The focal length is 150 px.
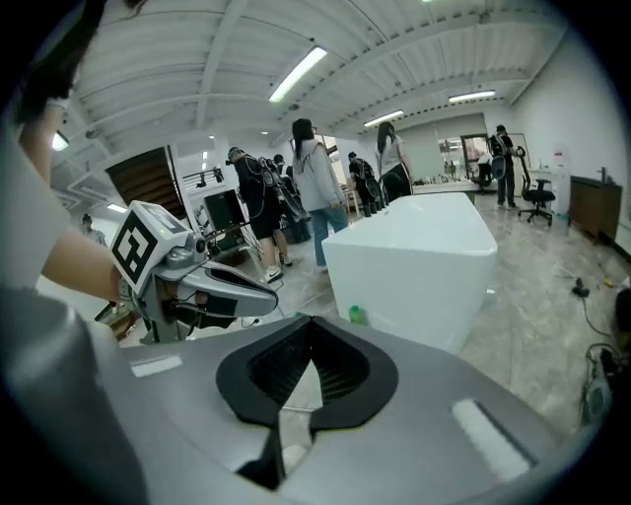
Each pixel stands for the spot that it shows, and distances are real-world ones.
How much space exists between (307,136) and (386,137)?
1.149 m

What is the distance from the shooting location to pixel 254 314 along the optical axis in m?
0.145

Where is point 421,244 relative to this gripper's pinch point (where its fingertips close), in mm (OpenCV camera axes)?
(378, -75, 352)

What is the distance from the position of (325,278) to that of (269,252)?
0.763 m

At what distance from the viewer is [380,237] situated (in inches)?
24.76

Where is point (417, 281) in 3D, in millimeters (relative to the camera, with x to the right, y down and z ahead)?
(372, 114, 477)

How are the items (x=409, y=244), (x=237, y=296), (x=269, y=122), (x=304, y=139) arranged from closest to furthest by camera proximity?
(x=237, y=296), (x=409, y=244), (x=304, y=139), (x=269, y=122)

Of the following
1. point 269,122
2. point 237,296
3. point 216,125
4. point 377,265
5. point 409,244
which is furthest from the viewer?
point 269,122

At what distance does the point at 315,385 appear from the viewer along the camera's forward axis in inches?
22.52

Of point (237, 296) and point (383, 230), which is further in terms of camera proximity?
point (383, 230)

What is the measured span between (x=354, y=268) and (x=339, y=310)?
38.4cm

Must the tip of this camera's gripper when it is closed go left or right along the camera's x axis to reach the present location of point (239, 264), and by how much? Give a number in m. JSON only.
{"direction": "left", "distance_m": 1.475}

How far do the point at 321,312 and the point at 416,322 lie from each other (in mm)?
662

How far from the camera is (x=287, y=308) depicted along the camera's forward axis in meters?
1.200

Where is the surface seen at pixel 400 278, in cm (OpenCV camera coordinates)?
(32.8, 10.9, 52.4)

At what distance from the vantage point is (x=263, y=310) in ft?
0.490

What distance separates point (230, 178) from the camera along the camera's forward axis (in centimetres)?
232.6

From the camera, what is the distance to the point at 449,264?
378 millimetres

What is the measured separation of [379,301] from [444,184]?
5.369 metres

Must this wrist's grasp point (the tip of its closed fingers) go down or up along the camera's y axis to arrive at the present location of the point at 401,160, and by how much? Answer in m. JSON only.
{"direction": "up", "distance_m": 1.195}

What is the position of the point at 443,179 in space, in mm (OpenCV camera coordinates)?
(4136, -2325, 3676)

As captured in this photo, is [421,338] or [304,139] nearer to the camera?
[421,338]

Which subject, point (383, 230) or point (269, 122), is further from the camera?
point (269, 122)

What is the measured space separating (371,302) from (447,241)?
435 mm

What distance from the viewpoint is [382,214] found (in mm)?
1010

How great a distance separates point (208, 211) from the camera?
158.1 cm

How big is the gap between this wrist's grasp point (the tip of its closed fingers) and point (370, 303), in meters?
0.685
